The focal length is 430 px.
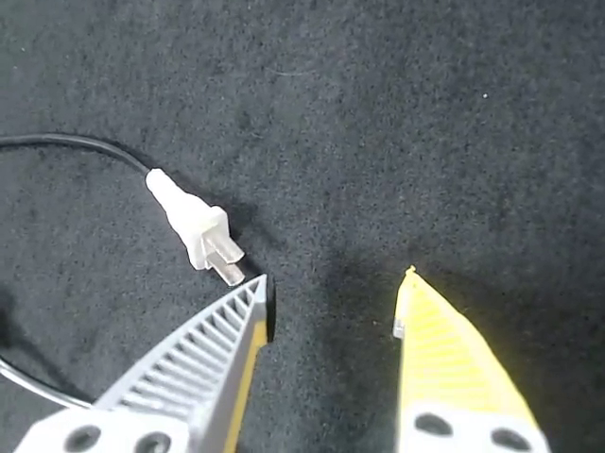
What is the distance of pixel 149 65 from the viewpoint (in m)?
0.17

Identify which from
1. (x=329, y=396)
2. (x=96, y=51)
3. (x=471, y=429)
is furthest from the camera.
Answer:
(x=96, y=51)

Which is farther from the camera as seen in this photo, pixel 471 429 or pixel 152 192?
pixel 152 192

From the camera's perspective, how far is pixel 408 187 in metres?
0.14

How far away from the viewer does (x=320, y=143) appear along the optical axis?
0.15 meters

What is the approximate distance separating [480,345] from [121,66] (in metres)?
0.17

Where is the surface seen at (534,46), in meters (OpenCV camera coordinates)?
(0.071, -0.051, 0.127)

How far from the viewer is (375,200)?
5.43 inches

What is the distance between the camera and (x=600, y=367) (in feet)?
0.38

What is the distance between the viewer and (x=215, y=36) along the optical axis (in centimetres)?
16.4

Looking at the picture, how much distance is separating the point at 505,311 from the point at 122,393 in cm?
10.2

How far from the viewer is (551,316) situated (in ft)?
0.39

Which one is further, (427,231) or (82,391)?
(82,391)

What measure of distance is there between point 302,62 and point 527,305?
0.344 feet

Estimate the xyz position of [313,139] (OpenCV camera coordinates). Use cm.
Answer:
(0.7, -2.8, 14.7)

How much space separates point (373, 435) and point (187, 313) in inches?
2.94

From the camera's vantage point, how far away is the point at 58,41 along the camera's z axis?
0.627 feet

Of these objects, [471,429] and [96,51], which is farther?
[96,51]

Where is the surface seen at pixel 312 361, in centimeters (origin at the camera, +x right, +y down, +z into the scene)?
(0.6, 4.6, 13.9)

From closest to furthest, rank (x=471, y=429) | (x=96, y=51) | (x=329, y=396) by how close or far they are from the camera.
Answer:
(x=471, y=429)
(x=329, y=396)
(x=96, y=51)

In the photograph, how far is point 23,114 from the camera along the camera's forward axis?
194 mm

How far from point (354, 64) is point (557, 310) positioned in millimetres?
97

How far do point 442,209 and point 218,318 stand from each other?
0.07 m
